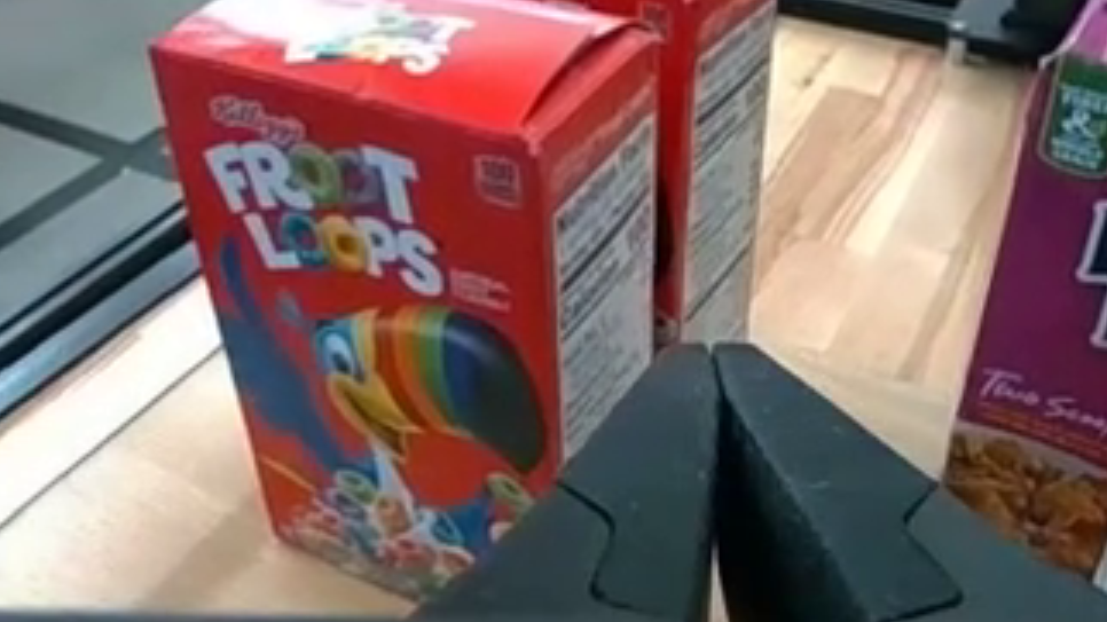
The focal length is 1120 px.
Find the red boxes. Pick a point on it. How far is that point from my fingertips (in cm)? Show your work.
Where the fingertips would meet: pixel (723, 400), depth ≈ 11.0 cm
Red boxes: pixel (441, 266), depth ≈ 17.3 cm
Ahead = object depth − fingertip depth = 17.3 − 11.0 = 6.3 cm
Right of the fingertips ≈ -3.8 cm
Down from the fingertips ≈ -1.0 cm
Total distance = √(ahead² + right² + down²) = √(6.3² + (-3.8)² + (-1.0)²) = 7.4 cm
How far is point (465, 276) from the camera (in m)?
0.172
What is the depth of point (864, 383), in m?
0.283
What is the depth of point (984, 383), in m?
0.208
